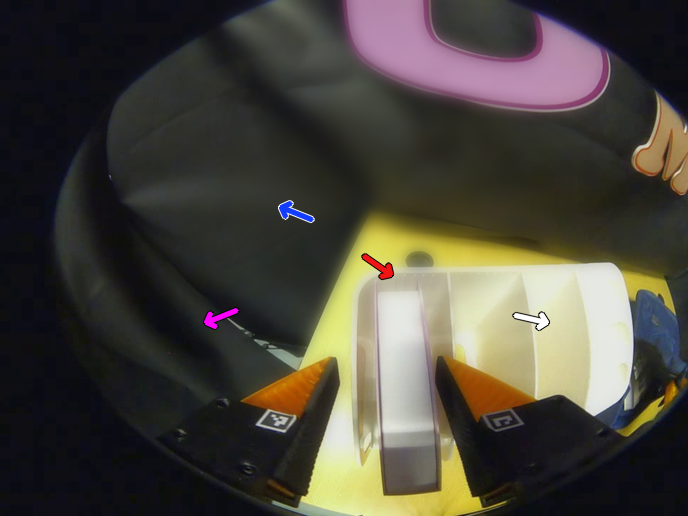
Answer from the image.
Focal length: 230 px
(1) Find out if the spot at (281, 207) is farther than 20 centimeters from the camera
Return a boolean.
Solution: True
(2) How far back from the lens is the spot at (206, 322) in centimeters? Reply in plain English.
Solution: The distance from the camera to the spot at (206, 322) is 43.4 centimeters.
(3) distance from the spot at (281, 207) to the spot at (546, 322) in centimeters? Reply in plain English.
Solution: Taking depth into account, the spot at (281, 207) and the spot at (546, 322) are 48.1 centimeters apart.
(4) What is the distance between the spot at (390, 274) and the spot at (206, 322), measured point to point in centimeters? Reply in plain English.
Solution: Taking depth into account, the spot at (390, 274) and the spot at (206, 322) are 45.5 centimeters apart.
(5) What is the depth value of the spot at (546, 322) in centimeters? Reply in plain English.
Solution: The picture puts the spot at (546, 322) at a depth of 20.7 centimeters.
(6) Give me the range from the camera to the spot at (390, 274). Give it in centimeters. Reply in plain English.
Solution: As far as I can tell, the spot at (390, 274) is 19.7 centimeters from the camera.
